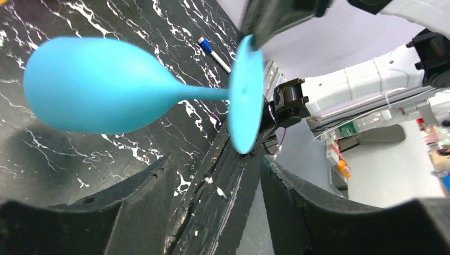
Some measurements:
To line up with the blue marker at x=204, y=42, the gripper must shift left.
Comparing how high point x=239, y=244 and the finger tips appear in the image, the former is lower.
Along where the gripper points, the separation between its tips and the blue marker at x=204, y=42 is 41.3 centimetres.
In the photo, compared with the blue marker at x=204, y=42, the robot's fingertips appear lower.
